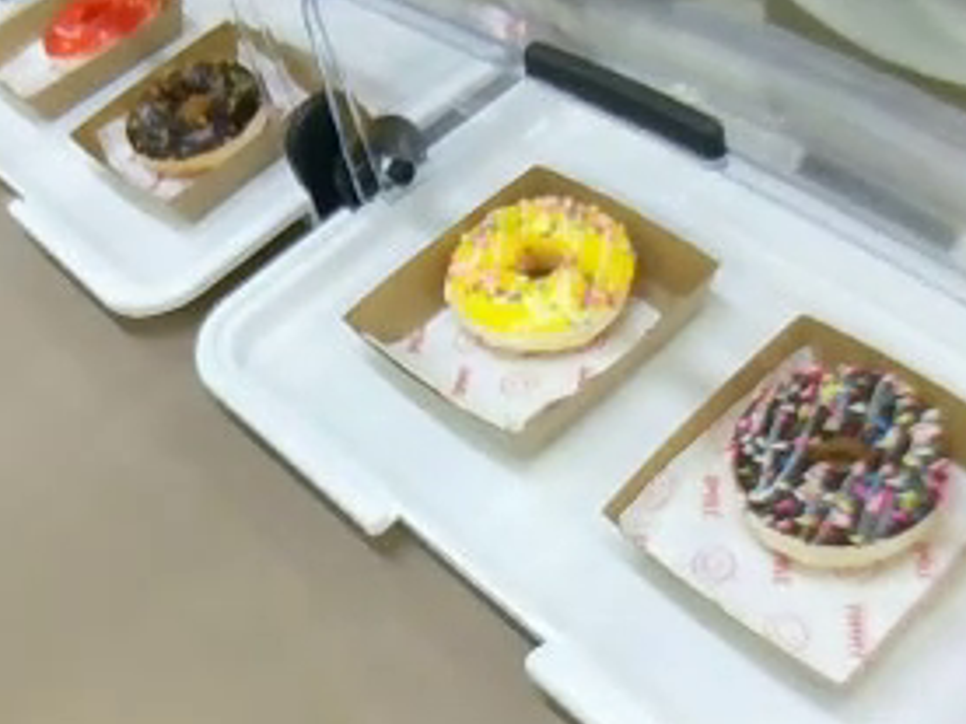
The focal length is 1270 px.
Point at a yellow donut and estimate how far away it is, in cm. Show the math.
Pixel: (544, 271)
Opposite edges: (449, 274), (631, 274)
Size in the image = 631 − 449 = 182 px
Real size ≈ 9.0 cm
Depth = focal length × real size / size in the image = 1270 × 9.0 / 182 = 62.8 cm
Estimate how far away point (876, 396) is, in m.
0.51
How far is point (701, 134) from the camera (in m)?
0.40
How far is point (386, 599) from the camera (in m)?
0.57
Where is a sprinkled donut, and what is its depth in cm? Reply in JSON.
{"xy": [838, 445], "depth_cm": 50.0}
